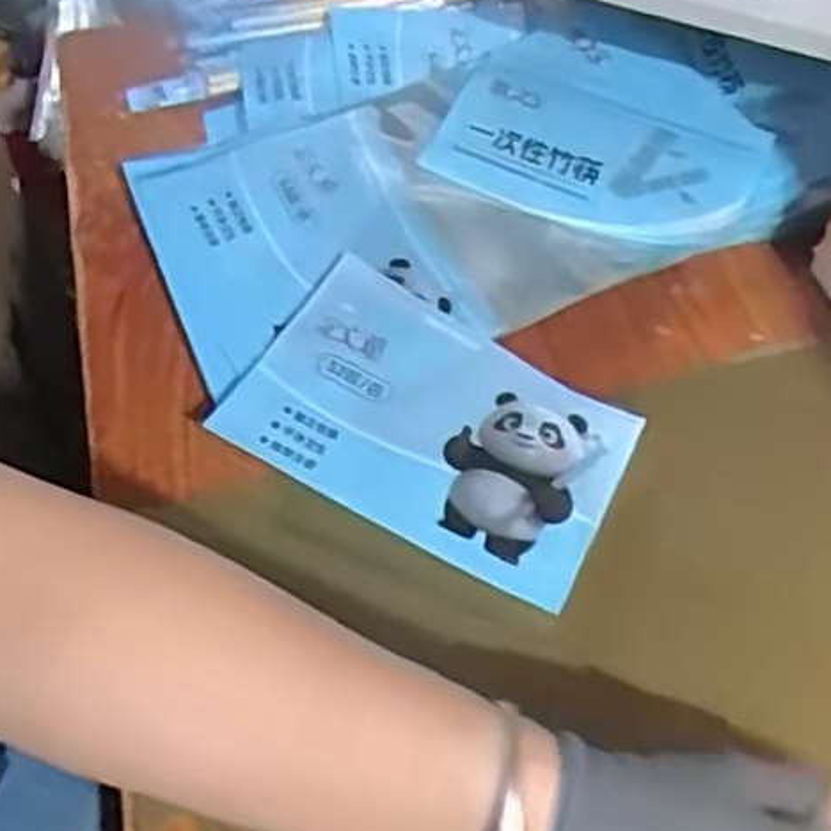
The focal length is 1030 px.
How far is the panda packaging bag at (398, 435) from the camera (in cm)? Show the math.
Edges: (265, 348), (597, 536)
True span ≈ 19.8 cm
Apparent span = sqrt((597 - 265)^2 + (536 - 348)^2) = 382 px
Distance = focal length * true span / apparent span = 1030 * 19.8 / 382 = 53.4 cm
